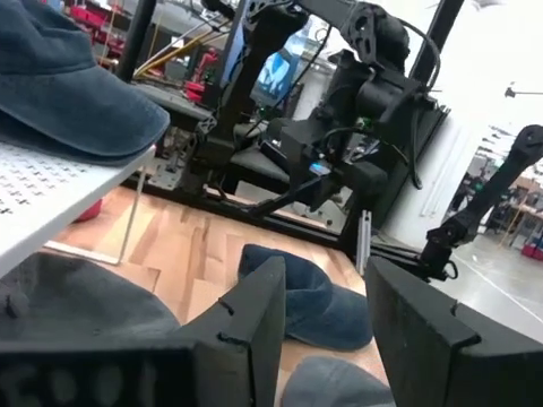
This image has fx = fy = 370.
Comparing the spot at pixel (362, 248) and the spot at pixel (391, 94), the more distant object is the spot at pixel (362, 248).
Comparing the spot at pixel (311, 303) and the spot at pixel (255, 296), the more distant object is the spot at pixel (311, 303).
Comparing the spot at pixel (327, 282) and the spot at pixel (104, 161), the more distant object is the spot at pixel (327, 282).
